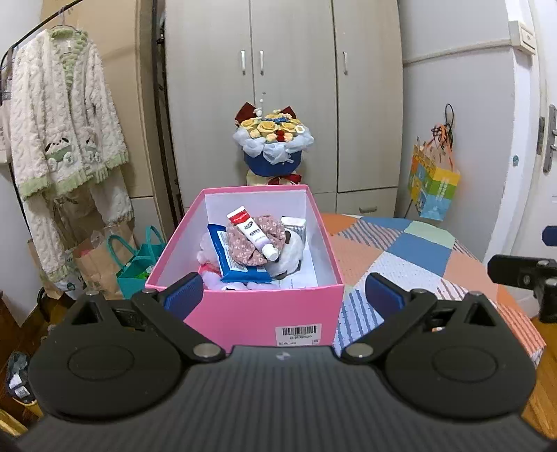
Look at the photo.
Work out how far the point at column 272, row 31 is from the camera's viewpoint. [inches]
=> Approximately 33.6 inches.
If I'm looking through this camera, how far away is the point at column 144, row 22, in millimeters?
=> Approximately 858 millimeters.
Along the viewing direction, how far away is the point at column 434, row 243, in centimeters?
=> Approximately 48.9 centimeters.
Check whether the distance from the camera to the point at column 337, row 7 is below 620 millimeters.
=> No.
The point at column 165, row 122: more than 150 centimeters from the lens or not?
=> No.
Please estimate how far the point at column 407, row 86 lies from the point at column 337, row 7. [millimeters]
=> Approximately 507 millimeters.
